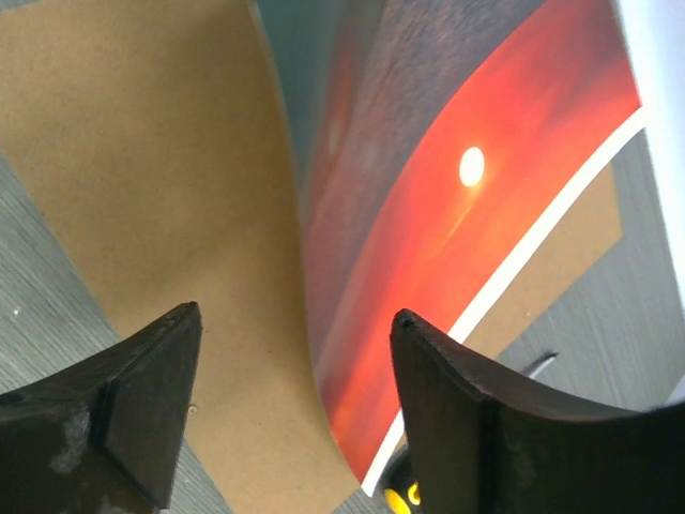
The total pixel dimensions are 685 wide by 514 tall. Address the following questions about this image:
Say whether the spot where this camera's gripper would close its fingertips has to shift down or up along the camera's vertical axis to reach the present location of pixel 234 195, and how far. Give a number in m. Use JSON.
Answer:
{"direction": "up", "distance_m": 0.051}

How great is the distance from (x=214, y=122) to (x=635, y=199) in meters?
0.414

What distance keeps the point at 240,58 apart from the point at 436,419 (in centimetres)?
19.1

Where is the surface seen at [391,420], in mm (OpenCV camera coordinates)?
(31, 107, 305)

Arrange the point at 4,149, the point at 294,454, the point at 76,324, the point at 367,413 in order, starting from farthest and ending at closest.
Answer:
the point at 367,413 > the point at 294,454 > the point at 76,324 > the point at 4,149

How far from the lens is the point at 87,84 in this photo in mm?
184

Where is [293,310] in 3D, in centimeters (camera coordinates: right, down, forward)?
(-2.7, 2.9, 25.4)

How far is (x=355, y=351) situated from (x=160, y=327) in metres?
0.176

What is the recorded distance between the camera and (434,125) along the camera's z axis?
0.971ft

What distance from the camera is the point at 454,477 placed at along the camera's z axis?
3.52 inches

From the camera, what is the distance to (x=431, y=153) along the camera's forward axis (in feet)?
0.978

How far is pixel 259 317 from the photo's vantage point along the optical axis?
0.242 m

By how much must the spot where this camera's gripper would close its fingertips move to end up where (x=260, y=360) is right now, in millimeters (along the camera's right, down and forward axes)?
(-28, 36, 98)

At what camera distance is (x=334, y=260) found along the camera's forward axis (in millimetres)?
266

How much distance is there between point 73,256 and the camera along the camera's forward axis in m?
0.189

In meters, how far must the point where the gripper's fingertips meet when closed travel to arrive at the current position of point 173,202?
0.099

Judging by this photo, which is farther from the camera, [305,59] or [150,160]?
[305,59]

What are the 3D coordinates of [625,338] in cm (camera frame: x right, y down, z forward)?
(28.2, 8.2, 48.4)

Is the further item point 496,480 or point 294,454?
point 294,454

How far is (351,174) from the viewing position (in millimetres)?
265

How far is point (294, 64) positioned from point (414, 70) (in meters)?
0.082

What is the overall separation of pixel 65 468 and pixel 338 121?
0.222 m

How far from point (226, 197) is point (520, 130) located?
0.752 ft

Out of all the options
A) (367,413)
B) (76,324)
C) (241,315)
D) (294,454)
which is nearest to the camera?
(76,324)

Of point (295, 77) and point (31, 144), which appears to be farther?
point (295, 77)

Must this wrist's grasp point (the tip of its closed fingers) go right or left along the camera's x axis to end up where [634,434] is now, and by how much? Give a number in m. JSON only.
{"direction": "right", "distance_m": 0.044}

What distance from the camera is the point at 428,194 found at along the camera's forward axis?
0.301 m
